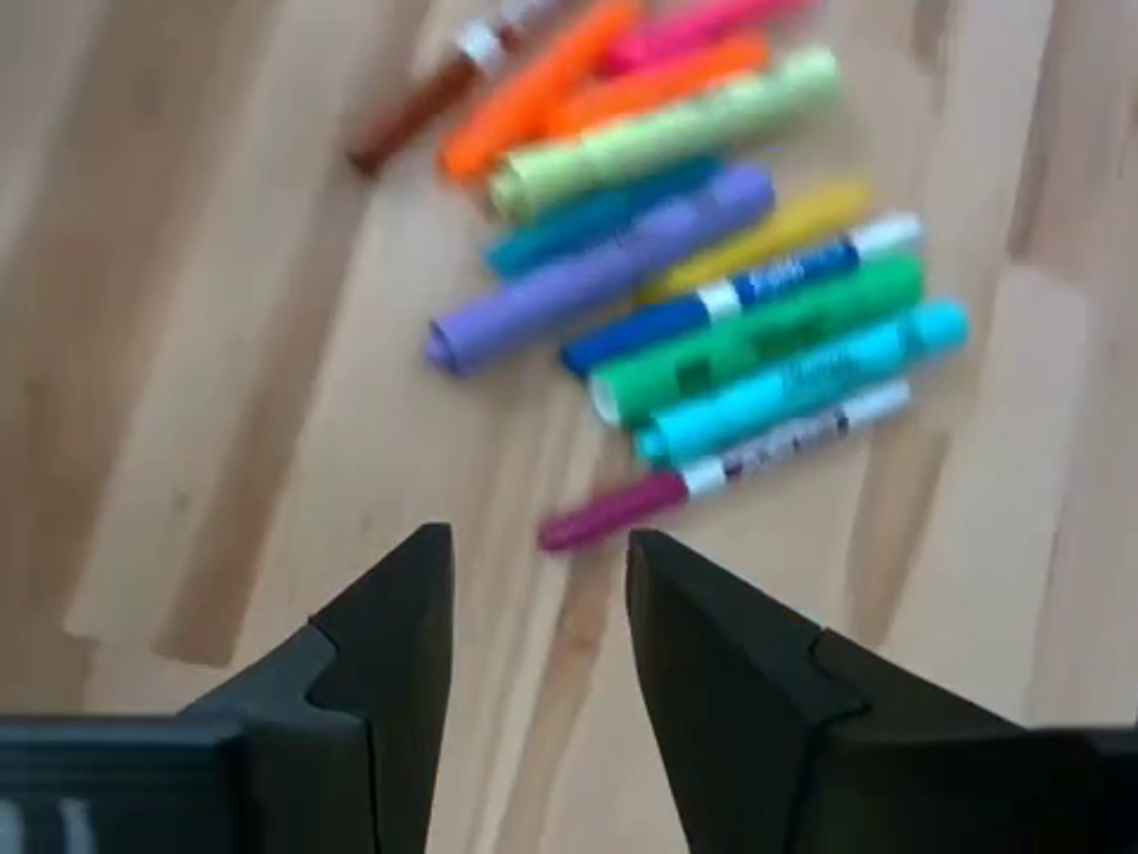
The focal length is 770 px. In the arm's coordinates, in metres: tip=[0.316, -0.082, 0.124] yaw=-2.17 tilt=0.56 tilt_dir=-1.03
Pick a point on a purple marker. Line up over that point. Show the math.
Purple marker: at (508, 319)
Going straight down, the gripper lands at: (415, 562)
Gap right in the picture ~ 0.022 m
Gap up in the picture ~ 0.068 m
Picture right, in the arm's axes = (cos(yaw), sin(yaw)) = (cos(-2.17), sin(-2.17)) = (-0.564, -0.826)
Picture up, in the arm's axes = (-sin(yaw), cos(yaw)) = (0.826, -0.564)
Move = gap right * picture right + gap up * picture up = 0.022 * (-0.564, -0.826) + 0.068 * (0.826, -0.564) = (0.044, -0.057) m
Goal = tip + move = (0.316, -0.082) + (0.044, -0.057) = (0.360, -0.139) m
Length of the move = sqrt(0.044**2 + (-0.057)**2) = 0.072 m
Lined up already (within 0.02 m)? 0.072 >= 0.02, so no
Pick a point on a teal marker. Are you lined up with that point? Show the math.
Teal marker: at (923, 333)
Going straight down, the gripper lands at: (415, 562)
Gap right in the picture ~ 0.164 m
Gap up in the picture ~ 0.075 m
Picture right, in the arm's axes = (cos(yaw), sin(yaw)) = (cos(-2.17), sin(-2.17)) = (-0.564, -0.826)
Picture up, in the arm's axes = (-sin(yaw), cos(yaw)) = (0.826, -0.564)
Move = gap right * picture right + gap up * picture up = 0.164 * (-0.564, -0.826) + 0.075 * (0.826, -0.564) = (-0.031, -0.178) m
Goal = tip + move = (0.316, -0.082) + (-0.031, -0.178) = (0.285, -0.260) m
Length of the move = sqrt((-0.031)**2 + (-0.178)**2) = 0.181 m
Lined up (within 0.02 m)? 0.181 >= 0.02, so no
